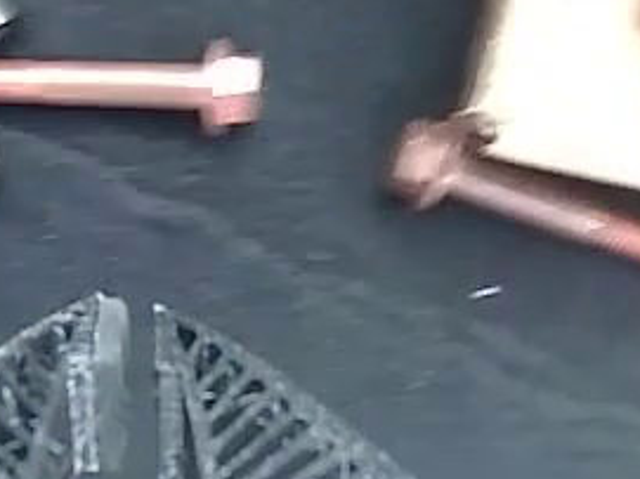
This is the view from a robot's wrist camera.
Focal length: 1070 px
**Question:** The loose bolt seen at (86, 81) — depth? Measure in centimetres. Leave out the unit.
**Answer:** 22.7

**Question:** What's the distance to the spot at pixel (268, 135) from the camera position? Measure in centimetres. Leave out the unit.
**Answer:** 24.5

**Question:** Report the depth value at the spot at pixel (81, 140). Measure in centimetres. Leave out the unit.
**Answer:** 24.1

